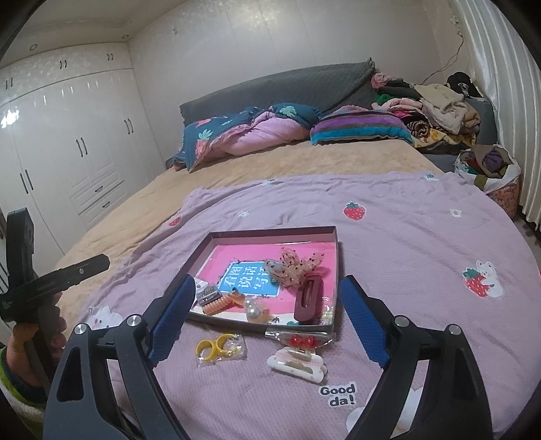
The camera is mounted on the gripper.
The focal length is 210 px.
**quick q: pixel [313, 368] farther from cam than pixel [116, 87]?**
No.

**What distance separates pixel [295, 195] from the camera?**
645mm.

**Which is nearer in depth, pixel [429, 231] or pixel [316, 142]?**
Pixel [429, 231].

**Tell me the distance from the camera to pixel [352, 124].**
1059mm.

**Estimate how far from the lens pixel [324, 346] is.**
244mm.

**Measure pixel [352, 124] to pixel [313, 368], straight line.**
1203mm.

